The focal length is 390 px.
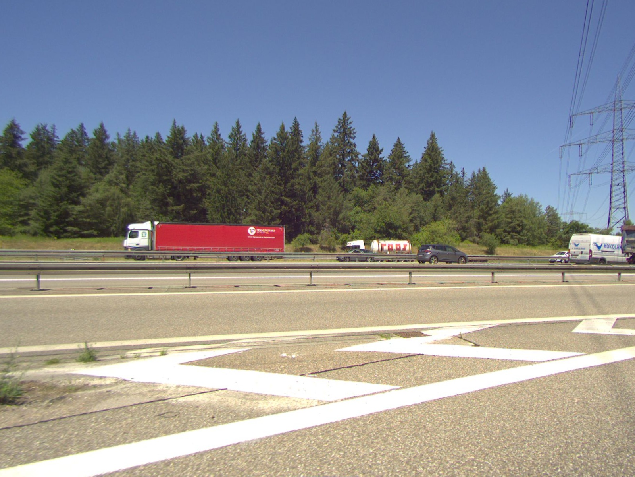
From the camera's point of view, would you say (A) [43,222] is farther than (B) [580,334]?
Yes

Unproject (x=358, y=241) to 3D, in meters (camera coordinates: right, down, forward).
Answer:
(7.01, 0.50, 65.69)

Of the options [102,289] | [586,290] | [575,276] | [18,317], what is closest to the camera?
[18,317]

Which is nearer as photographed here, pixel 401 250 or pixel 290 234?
pixel 401 250

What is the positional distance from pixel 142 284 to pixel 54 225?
253 ft

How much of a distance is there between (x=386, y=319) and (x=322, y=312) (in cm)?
135

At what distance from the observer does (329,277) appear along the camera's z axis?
53.3 feet

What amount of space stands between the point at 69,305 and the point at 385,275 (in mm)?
12612

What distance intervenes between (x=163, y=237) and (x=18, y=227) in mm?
59014

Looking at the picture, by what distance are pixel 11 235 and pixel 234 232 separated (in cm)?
5444

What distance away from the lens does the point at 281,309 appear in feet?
26.3

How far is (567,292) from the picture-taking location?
11701 millimetres

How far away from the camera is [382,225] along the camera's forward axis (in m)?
78.8

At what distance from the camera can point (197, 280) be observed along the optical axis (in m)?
14.4

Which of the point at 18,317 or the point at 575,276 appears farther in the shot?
the point at 575,276

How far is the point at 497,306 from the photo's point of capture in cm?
873

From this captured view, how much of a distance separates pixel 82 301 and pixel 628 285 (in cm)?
1764

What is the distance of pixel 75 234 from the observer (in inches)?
3061

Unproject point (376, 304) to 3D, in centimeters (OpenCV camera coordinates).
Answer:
(136, 144, 886)

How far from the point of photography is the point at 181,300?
8.87 metres

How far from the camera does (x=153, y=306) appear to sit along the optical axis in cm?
820

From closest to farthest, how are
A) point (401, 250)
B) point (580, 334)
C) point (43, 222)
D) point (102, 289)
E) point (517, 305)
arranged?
point (580, 334) → point (517, 305) → point (102, 289) → point (401, 250) → point (43, 222)

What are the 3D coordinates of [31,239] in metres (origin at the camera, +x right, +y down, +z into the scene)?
(-51.61, 0.09, 71.88)
